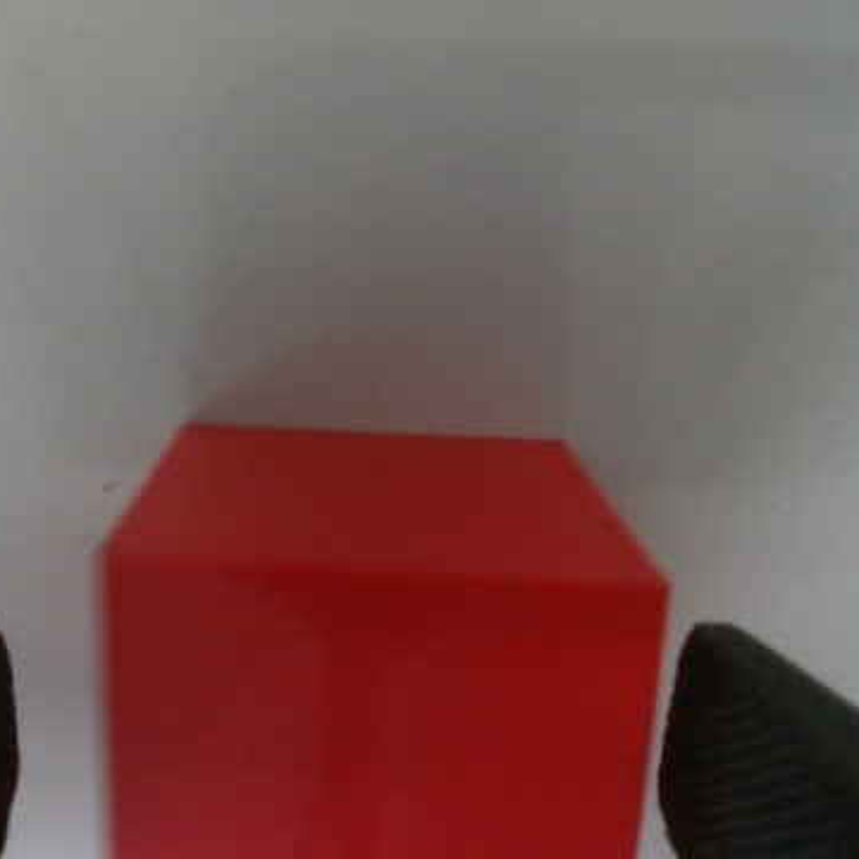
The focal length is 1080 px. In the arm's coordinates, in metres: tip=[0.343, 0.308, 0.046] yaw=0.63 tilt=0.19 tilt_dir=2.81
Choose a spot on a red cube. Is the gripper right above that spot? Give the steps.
Red cube: at (382, 633)
Spot straight below the gripper: (334, 715)
Gap right in the picture: about 0.006 m
Gap up in the picture: about 0.014 m
Picture right, in the arm's axes = (cos(yaw), sin(yaw)) = (cos(0.63), sin(0.63)) = (0.808, 0.589)
Picture up, in the arm's axes = (-sin(yaw), cos(yaw)) = (-0.589, 0.808)
Move = gap right * picture right + gap up * picture up = 0.006 * (0.808, 0.589) + 0.014 * (-0.589, 0.808) = (-0.003, 0.015) m
Target = tip + move = (0.343, 0.308) + (-0.003, 0.015) = (0.340, 0.323) m
Distance to move = sqrt((-0.003)^2 + 0.015^2) = 0.015 m
Lined up (within 0.02 m)? 0.015 < 0.02, so yes
